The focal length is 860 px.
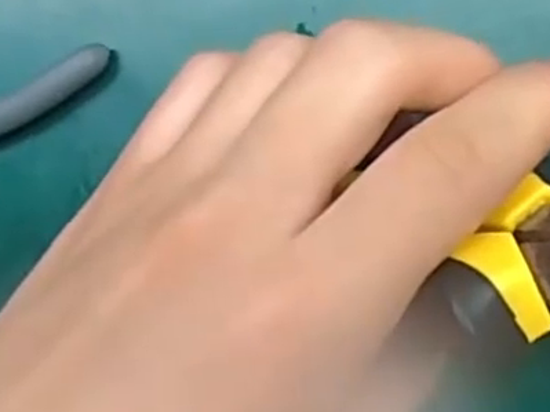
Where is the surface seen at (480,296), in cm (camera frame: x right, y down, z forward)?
(3.3, 1.4, 14.2)

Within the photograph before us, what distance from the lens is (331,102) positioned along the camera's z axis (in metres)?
0.15

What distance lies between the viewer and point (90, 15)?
22.5 centimetres

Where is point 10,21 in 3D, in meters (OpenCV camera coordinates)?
(-0.072, -0.050, 0.229)

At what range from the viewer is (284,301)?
140 mm

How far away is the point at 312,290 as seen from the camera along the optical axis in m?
0.14

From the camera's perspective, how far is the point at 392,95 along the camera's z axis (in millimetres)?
153

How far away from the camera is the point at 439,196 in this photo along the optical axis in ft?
0.47

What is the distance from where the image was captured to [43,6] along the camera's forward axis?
226 millimetres

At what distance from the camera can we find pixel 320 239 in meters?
0.14

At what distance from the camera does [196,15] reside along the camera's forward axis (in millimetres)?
223
